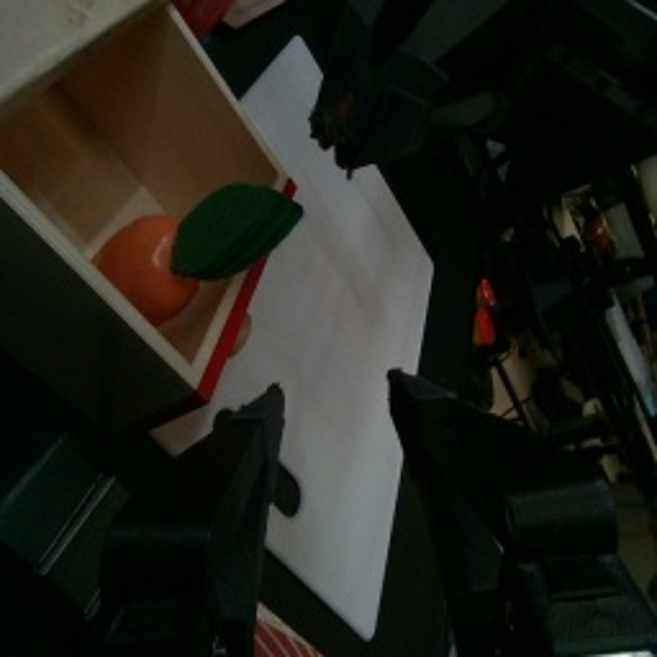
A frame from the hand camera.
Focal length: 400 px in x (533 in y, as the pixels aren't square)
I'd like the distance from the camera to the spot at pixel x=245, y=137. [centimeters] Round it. 22 cm
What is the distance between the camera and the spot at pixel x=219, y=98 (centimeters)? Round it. 21 cm
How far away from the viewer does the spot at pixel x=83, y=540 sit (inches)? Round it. 7 in
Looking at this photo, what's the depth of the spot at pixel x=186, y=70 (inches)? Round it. 8 in
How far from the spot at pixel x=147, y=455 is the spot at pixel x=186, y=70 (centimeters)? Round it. 16 cm
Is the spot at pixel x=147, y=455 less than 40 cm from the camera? Yep
